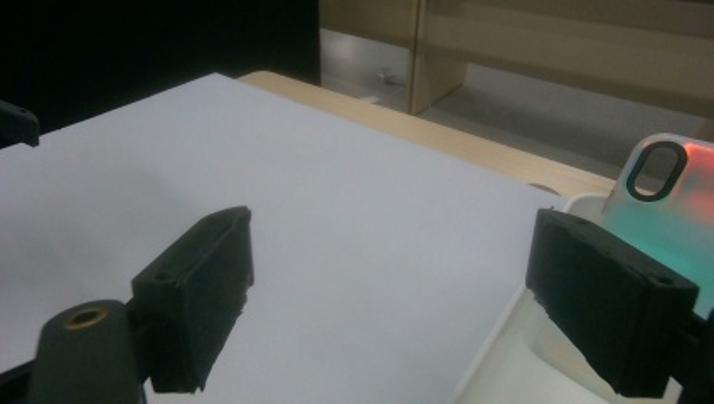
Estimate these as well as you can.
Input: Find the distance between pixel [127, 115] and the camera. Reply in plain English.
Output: 20.0 inches, roughly.
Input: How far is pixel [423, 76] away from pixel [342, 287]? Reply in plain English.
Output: Approximately 67.3 inches.
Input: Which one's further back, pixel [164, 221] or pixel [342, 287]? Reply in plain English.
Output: Pixel [164, 221] sits farther back.
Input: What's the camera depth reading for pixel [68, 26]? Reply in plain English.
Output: Somewhere near 31.8 inches.
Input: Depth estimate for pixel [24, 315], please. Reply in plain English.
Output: 10.5 inches, roughly.
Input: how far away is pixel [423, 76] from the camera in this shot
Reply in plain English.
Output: About 71.3 inches.
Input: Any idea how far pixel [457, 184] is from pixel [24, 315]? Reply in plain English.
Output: 15.1 inches or so.
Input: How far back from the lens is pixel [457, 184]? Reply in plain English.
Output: About 15.2 inches from the camera.
